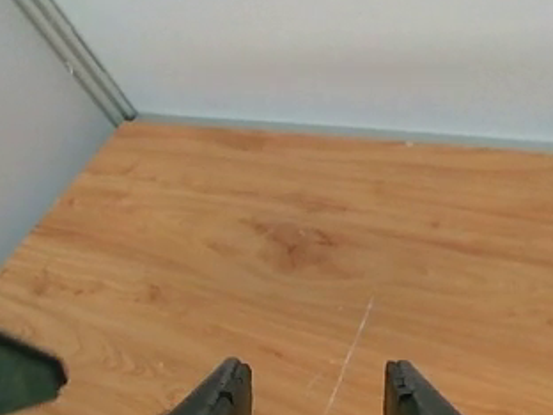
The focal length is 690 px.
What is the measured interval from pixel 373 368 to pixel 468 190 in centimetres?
19.3

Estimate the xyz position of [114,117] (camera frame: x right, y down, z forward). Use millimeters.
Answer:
(-237, -129, 1054)

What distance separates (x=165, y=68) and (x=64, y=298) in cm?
32.1

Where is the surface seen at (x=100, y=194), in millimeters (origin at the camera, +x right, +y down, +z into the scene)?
(-226, -15, 914)

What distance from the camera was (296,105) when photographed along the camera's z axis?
0.81 meters

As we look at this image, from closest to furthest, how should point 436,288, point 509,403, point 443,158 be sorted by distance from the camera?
point 509,403, point 436,288, point 443,158

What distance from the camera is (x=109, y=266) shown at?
31.28 inches

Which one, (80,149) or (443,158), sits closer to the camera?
(443,158)

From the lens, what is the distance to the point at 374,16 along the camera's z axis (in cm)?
64.0

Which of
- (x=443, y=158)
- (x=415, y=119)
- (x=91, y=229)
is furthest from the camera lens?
(x=91, y=229)

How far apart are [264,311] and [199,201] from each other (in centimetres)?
21.0

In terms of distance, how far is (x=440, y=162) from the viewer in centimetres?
66.5

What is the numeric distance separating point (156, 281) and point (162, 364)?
0.377 ft

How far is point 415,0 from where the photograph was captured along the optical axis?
0.60 m

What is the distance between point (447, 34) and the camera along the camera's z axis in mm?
608

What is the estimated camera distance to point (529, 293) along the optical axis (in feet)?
1.70

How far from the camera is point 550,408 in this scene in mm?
447

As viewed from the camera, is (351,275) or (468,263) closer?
(468,263)

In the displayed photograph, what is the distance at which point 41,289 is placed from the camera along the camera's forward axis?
0.83 m

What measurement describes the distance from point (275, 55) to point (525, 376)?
0.45 m

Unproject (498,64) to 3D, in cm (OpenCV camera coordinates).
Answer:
(19.3, -12.3, 60.0)

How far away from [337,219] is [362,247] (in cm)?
5.2

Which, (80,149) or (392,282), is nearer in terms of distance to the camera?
(392,282)
